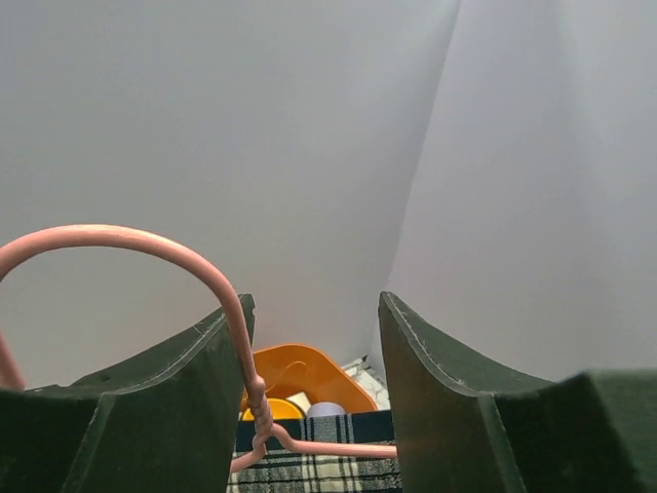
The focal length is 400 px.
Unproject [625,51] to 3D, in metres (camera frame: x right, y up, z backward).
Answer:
(0.458, 0.310, -0.618)

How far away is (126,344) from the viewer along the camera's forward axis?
68.5cm

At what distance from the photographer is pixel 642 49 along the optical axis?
0.603 metres

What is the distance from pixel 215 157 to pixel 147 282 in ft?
0.771

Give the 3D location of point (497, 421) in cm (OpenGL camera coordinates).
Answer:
(2.0, -2.0, -4.7)

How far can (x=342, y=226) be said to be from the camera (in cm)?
88.5

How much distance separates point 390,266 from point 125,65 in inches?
29.16

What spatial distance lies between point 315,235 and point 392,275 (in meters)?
0.301

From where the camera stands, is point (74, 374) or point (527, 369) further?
point (527, 369)

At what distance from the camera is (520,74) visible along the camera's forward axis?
746 mm

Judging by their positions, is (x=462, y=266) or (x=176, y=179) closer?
(x=176, y=179)

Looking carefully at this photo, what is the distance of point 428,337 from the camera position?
0.099 m

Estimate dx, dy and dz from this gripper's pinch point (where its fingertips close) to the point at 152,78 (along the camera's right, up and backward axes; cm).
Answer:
(-23.4, 25.1, -38.7)

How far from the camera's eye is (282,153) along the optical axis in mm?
715

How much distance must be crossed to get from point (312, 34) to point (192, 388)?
0.680 metres

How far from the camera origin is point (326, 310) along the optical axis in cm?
97.3

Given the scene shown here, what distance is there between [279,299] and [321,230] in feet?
0.564

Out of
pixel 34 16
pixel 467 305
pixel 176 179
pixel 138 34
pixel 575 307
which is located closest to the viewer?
pixel 34 16

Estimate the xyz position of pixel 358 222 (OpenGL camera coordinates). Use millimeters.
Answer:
(62, 66, -909)

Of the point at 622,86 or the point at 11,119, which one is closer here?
the point at 11,119

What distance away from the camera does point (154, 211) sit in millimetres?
619

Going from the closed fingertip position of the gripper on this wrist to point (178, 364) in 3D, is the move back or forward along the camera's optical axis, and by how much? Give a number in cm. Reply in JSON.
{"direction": "back", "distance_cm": 6.5}

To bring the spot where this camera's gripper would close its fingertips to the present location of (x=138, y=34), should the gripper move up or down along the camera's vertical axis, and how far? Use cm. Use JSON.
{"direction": "up", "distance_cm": 29.3}

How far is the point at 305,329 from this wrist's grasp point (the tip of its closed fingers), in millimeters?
822

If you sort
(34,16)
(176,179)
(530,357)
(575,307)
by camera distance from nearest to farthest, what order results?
1. (34,16)
2. (176,179)
3. (575,307)
4. (530,357)

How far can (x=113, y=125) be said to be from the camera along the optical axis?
0.533m

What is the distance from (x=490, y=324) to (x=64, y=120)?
818 millimetres
